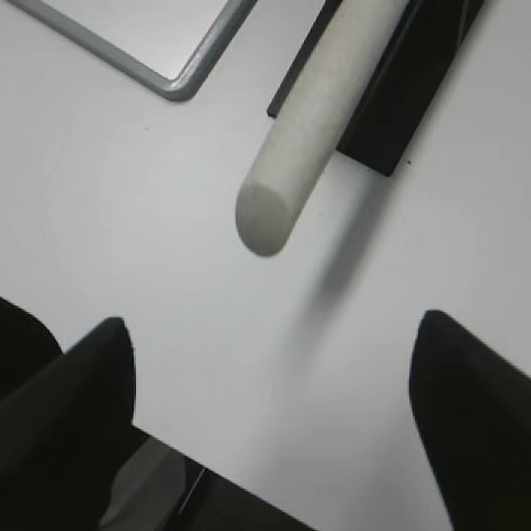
The left/right displacement of the handle located at 311,124 relative to the tool tip is 1.1 centimetres right.
In the pointing direction, the distance still to close between the jaws and the handle located at 311,124 is 5.3 centimetres.
In the wrist camera image, pointing straight at the handle located at 311,124 requires the gripper to move up.
